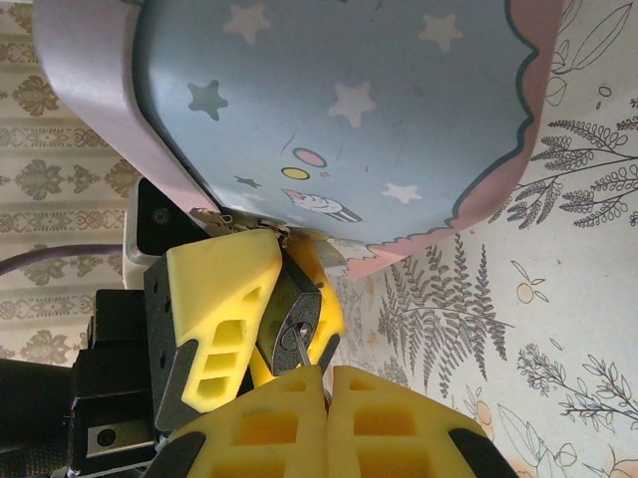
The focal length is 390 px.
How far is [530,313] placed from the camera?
0.146 m

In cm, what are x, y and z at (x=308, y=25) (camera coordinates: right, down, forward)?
(-0.2, -3.2, 5.7)

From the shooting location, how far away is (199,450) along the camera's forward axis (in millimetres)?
60

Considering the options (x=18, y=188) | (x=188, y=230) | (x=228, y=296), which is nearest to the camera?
(x=228, y=296)

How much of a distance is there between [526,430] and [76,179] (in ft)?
2.386

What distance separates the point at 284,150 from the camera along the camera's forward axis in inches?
2.68

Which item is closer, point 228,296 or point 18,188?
point 228,296

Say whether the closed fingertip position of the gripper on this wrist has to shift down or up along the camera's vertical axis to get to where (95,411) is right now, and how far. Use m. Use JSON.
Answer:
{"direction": "down", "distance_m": 0.028}

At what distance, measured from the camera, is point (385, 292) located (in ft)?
0.962

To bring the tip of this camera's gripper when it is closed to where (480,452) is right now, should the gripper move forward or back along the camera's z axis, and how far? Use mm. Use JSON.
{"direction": "back", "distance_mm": 36}

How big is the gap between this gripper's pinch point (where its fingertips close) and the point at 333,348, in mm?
52

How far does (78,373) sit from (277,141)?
0.129m

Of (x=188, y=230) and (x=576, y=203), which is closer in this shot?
(x=576, y=203)

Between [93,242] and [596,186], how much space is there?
2.340ft

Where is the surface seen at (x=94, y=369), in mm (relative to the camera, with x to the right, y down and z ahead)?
(-85, 49, 144)

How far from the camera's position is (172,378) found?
4.62 inches

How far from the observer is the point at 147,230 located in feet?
0.616

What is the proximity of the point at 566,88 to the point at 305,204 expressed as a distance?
0.325 feet

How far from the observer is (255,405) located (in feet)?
0.237

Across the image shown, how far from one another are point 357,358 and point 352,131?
34.1 cm

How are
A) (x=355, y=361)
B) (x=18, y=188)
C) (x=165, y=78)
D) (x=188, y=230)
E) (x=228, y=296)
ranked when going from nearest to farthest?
(x=165, y=78) → (x=228, y=296) → (x=188, y=230) → (x=355, y=361) → (x=18, y=188)

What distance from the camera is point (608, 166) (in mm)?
112

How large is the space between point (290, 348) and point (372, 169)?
0.244 feet

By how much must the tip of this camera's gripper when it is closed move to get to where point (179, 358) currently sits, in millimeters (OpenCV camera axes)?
(-43, 0, 21)

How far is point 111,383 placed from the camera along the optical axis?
0.143 metres

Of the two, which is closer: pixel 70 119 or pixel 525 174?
pixel 525 174

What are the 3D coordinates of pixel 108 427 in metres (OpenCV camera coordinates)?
(-0.078, 0.069, 0.140)
